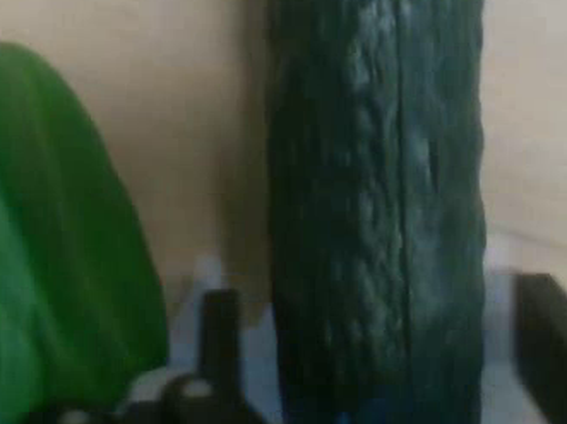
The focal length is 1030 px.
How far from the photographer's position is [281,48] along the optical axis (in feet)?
0.560

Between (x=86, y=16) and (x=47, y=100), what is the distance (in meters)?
0.036

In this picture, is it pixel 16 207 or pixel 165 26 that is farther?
pixel 165 26

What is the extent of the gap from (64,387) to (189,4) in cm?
8.5

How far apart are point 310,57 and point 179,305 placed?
2.73 inches

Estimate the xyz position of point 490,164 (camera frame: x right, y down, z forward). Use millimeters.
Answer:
(40, -9, 206)

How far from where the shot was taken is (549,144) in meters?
0.204

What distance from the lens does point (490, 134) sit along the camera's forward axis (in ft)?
0.674

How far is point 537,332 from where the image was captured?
0.568 feet

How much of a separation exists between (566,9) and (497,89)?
1.9 centimetres

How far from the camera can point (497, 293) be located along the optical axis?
20.9cm

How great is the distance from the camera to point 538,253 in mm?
207

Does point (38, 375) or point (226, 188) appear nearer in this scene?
point (38, 375)

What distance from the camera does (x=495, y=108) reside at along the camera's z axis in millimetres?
205

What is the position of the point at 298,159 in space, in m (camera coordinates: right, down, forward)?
(0.003, -0.009, 0.170)

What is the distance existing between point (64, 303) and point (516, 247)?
91 millimetres

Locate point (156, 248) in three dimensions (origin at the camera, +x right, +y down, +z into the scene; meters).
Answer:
(-0.026, 0.008, 0.212)

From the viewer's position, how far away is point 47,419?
0.131 metres

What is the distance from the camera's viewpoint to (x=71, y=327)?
16.2cm
